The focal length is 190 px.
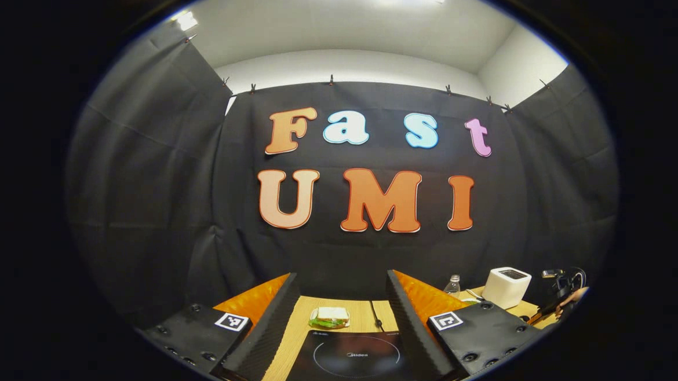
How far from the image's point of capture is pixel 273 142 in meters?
0.82

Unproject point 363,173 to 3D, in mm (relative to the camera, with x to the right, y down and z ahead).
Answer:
(102, -80, 751)

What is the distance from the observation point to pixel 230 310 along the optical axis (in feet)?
0.23

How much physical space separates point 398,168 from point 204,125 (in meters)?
0.96

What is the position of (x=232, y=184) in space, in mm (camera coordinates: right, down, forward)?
(-515, -33, 782)

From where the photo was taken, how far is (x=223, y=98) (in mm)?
810

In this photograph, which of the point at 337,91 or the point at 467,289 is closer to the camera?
the point at 467,289

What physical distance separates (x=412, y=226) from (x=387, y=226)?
109 millimetres

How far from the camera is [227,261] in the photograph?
0.72 metres

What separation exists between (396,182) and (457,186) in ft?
1.01

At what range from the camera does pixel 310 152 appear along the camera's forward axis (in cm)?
78.9

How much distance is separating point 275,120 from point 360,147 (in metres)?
0.47

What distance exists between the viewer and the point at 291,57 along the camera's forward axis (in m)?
1.46

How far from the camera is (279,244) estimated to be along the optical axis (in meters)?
0.75

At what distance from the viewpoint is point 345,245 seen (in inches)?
28.74

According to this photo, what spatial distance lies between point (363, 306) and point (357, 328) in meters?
0.17

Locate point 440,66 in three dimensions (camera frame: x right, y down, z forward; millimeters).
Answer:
(1050, -1445, 1232)

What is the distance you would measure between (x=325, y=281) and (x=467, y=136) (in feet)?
3.49

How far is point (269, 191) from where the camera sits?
0.78 meters
